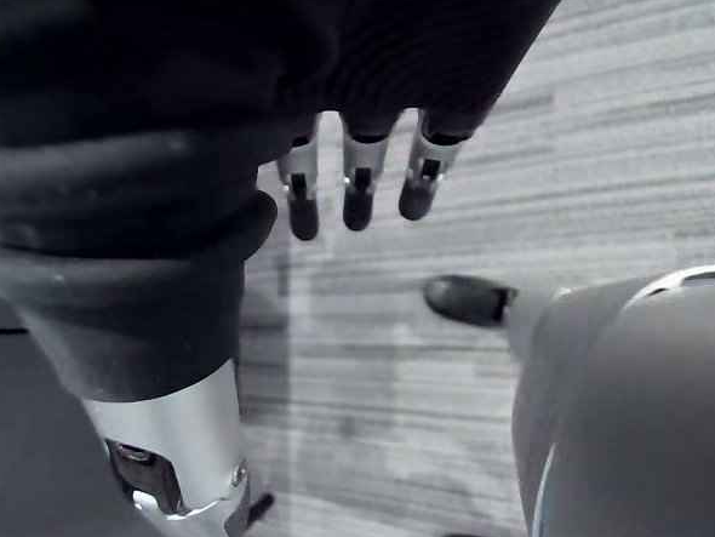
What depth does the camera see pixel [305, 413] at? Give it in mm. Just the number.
656

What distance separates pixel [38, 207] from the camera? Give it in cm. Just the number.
4.6

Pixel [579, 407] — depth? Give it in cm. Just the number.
14.7

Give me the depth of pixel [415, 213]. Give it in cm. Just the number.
19.1

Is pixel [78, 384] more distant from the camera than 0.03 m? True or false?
True

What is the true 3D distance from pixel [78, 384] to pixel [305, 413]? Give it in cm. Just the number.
64.1

